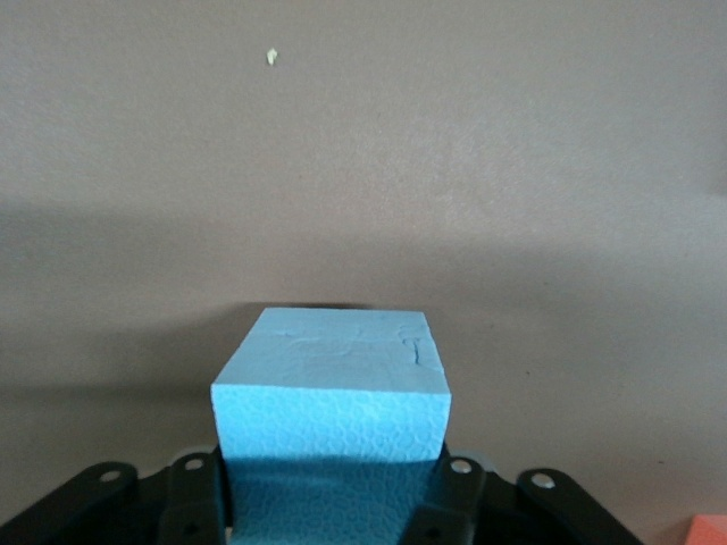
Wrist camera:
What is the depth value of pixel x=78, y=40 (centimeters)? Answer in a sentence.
Pixel x=78, y=40 is at a depth of 15.4 centimeters.
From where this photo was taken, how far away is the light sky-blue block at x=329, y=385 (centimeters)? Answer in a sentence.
The camera sees the light sky-blue block at x=329, y=385 at a depth of 11.0 centimeters.
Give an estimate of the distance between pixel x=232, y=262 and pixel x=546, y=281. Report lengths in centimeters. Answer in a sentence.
Going straight from pixel x=232, y=262 to pixel x=546, y=281 covers 14.6 centimeters.
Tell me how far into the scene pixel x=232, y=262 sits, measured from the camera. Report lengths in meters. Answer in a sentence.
From where the picture was taken, pixel x=232, y=262 is about 0.179 meters away.
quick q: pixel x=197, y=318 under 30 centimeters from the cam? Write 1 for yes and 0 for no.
1
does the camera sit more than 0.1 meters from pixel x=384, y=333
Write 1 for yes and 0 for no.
1
